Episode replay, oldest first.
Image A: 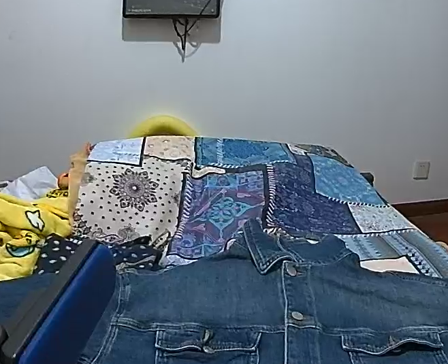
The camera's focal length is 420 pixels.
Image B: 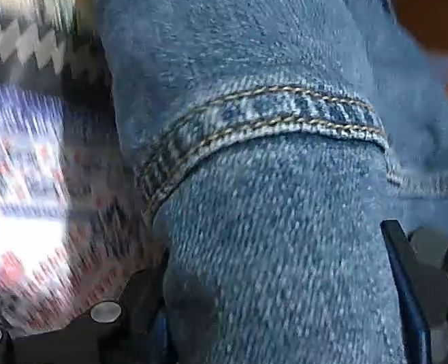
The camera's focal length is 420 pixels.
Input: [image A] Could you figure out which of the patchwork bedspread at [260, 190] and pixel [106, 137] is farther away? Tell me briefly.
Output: Pixel [106, 137] lies farther out.
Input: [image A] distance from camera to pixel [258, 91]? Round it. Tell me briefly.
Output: It's roughly 6 ft from the lens.
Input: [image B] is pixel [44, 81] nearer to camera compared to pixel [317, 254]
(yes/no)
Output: No
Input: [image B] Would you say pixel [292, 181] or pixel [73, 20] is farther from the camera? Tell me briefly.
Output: Pixel [73, 20], by depth.
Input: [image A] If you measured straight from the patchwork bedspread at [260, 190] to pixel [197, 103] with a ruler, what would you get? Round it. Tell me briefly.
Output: Estimated: 3 ft.
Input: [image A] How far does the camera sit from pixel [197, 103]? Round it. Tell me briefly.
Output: Close to 6 ft.
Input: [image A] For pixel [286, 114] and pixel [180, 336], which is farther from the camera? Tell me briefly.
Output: The more distant is pixel [286, 114].
